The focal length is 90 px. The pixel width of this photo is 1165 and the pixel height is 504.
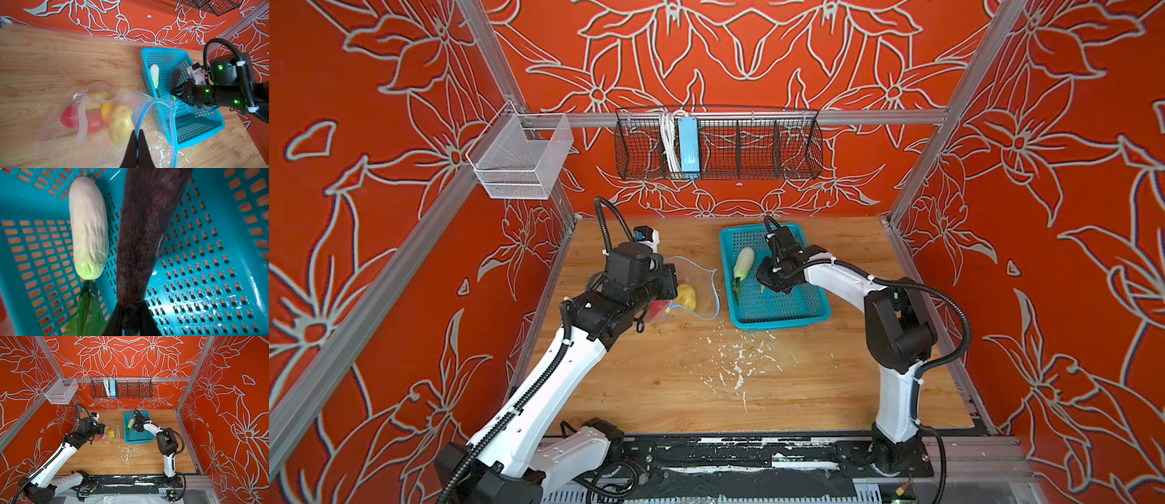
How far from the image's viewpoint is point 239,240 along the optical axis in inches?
3.79

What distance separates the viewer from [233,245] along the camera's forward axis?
0.099m

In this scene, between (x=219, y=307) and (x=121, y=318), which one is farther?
(x=219, y=307)

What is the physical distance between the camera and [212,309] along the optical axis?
0.116m

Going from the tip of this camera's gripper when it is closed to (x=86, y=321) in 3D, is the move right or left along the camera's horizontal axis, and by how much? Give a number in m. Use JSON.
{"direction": "left", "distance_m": 0.060}

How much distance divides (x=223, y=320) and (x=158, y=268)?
9.2 cm

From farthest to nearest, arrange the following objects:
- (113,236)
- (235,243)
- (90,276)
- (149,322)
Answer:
(113,236), (90,276), (235,243), (149,322)

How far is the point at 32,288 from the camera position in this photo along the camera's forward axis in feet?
0.365

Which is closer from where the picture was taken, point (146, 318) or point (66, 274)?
point (146, 318)

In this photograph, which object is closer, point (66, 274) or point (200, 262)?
point (200, 262)

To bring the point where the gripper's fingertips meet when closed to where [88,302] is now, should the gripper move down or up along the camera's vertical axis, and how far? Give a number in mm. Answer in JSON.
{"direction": "down", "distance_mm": 21}

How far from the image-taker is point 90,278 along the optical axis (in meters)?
0.134

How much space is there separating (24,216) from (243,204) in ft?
0.804

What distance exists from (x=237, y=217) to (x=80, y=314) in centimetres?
20.7

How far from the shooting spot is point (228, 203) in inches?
3.69

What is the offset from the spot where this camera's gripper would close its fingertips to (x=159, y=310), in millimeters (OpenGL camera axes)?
(44, -37, -49)

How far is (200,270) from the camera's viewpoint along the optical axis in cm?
11.5

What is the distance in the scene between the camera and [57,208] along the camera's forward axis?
0.151 meters

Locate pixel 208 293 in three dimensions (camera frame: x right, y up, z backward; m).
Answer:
(0.095, -0.051, -0.115)

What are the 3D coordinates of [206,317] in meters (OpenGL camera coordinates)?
(0.096, -0.081, -0.120)

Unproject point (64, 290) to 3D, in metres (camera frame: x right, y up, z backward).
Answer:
(-0.094, -0.055, -0.133)

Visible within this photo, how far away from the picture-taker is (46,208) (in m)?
0.142

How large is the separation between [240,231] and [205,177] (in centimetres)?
6.3

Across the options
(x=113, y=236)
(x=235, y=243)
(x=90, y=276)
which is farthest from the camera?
(x=113, y=236)

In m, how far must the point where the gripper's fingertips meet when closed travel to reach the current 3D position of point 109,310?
0.102

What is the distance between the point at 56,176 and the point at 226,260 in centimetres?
22.3
